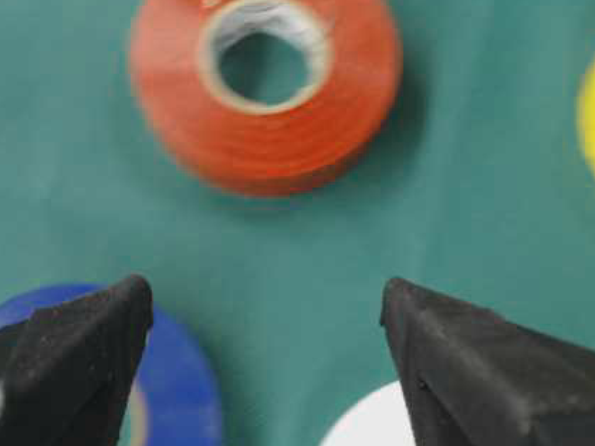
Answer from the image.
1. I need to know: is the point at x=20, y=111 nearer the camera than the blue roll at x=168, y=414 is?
No
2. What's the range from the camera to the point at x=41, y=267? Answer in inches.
10.2
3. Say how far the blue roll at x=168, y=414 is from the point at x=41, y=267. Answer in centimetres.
5.9
